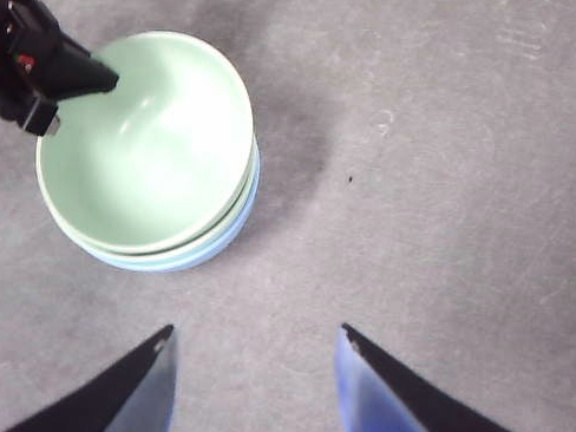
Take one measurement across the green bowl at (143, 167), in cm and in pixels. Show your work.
True size ≈ 13.9 cm
Edges: (93, 246), (209, 46)
Apparent size = √((209 − 93)² + (246 − 46)²) = 231 px
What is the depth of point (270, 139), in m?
0.406
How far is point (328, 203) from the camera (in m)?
0.380
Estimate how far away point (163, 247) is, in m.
0.311
